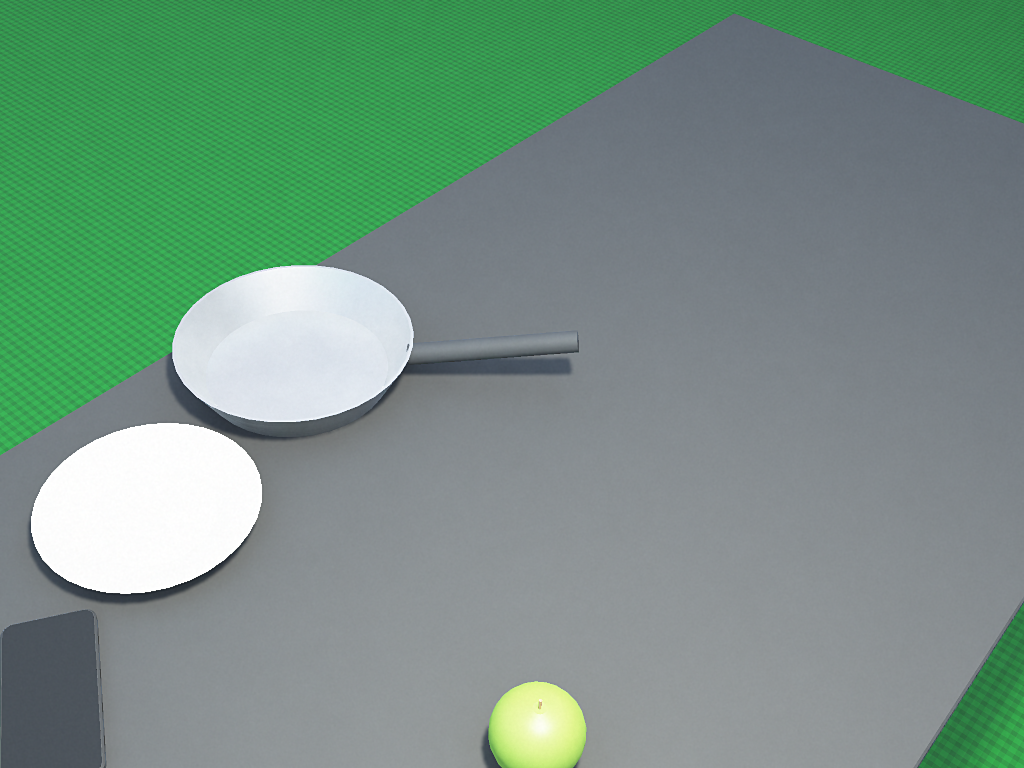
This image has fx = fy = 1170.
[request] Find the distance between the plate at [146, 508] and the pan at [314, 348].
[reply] 25.7cm.
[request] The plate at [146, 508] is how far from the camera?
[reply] 105.9cm.
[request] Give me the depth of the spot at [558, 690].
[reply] 87.4cm.
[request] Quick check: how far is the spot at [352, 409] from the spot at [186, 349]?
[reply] 19.8cm.
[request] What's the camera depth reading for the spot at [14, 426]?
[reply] 231.7cm.
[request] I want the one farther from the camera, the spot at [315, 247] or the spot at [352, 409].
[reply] The spot at [315, 247].
